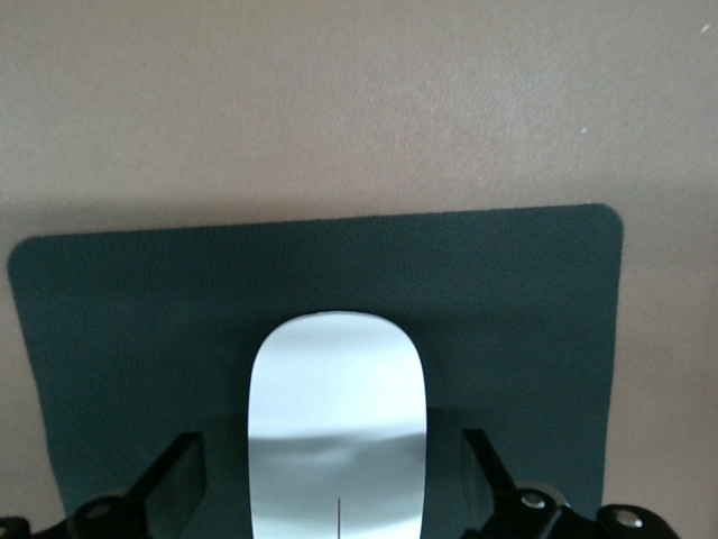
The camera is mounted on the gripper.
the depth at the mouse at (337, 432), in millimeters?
146 millimeters
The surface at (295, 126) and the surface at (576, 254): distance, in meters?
0.104 meters
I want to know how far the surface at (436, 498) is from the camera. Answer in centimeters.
16.9 centimeters
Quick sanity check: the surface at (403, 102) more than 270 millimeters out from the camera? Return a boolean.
False
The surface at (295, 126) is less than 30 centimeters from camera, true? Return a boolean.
True
